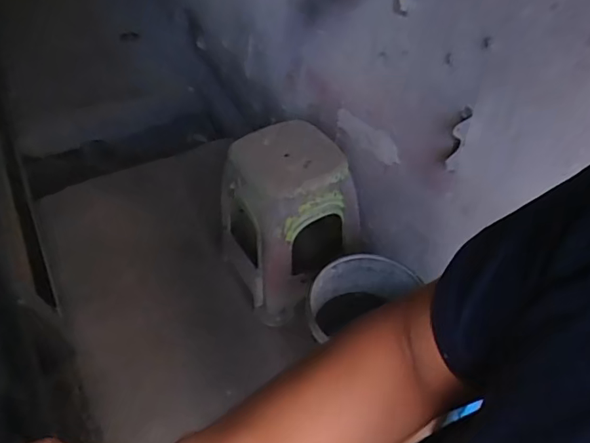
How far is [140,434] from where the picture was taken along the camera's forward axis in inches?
59.50

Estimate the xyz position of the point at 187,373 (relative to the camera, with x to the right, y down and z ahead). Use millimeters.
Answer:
(-345, 488, 1611)

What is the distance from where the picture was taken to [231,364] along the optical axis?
1.626 metres

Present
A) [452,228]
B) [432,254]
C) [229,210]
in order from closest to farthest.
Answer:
1. [452,228]
2. [432,254]
3. [229,210]

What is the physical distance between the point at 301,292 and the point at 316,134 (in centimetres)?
52.0

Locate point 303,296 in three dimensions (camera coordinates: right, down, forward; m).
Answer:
(0.026, 0.243, 1.625)

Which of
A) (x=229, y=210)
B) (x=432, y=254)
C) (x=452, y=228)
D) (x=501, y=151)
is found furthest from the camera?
(x=229, y=210)

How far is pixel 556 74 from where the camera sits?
95.4 centimetres

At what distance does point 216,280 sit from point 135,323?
0.311 meters

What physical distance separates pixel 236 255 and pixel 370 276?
606 millimetres

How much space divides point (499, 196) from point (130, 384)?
121.4 cm

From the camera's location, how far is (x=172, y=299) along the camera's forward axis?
1.745 metres

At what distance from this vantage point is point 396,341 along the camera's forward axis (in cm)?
38.4

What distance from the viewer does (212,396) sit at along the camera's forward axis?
1562 millimetres

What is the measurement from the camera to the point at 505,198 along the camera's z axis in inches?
44.64

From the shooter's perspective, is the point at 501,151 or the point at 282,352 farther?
the point at 282,352

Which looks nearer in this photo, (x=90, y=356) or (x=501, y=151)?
(x=501, y=151)

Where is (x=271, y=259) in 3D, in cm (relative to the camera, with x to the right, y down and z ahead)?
(-7.4, 11.8, 154.7)

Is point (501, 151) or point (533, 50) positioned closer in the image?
point (533, 50)

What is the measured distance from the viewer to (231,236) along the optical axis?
1.895 metres

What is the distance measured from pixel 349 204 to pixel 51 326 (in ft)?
2.900

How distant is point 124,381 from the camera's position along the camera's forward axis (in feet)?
5.192

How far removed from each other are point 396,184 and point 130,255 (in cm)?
99.4
